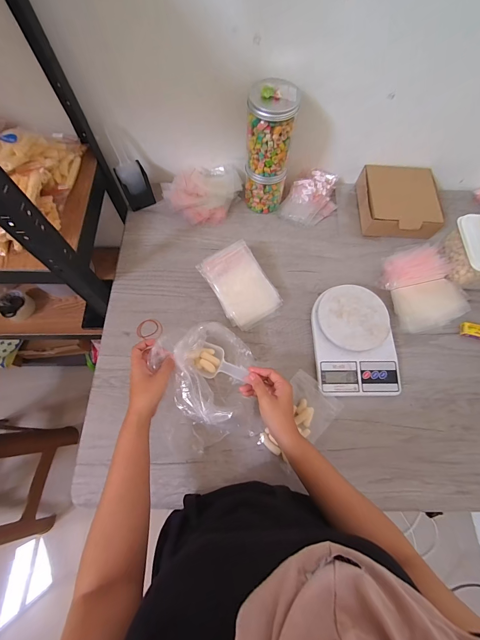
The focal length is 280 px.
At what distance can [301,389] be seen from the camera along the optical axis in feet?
1.708

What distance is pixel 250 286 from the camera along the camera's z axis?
1.901ft

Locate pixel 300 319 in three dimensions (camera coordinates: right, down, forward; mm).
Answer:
(127, -1, 595)

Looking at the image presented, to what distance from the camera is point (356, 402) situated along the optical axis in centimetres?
52.1

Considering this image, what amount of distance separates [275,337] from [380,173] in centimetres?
43.9

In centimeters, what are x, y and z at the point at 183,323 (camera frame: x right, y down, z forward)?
(-11.7, 0.7, 58.2)

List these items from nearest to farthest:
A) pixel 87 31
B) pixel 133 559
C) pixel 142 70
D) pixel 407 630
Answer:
pixel 407 630 → pixel 133 559 → pixel 87 31 → pixel 142 70

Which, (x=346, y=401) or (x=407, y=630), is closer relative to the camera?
(x=407, y=630)

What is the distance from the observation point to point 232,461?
48.8cm

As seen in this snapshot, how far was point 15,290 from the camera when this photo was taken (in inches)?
35.23

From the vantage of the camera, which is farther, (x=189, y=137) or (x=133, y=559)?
(x=189, y=137)

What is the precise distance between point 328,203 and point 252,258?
0.873ft

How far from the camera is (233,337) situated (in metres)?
0.517

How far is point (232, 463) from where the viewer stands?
1.597 feet

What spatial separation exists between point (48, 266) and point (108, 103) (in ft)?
1.129

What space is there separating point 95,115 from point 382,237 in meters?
0.666

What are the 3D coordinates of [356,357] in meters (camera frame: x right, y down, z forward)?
(0.225, 0.072, 0.548)

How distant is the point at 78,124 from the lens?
1.891ft

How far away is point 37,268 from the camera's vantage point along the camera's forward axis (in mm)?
520

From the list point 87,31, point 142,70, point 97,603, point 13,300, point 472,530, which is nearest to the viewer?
point 97,603

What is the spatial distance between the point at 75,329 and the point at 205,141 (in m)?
0.652

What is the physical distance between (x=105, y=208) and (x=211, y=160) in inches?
13.78

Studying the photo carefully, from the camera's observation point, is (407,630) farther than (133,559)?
No
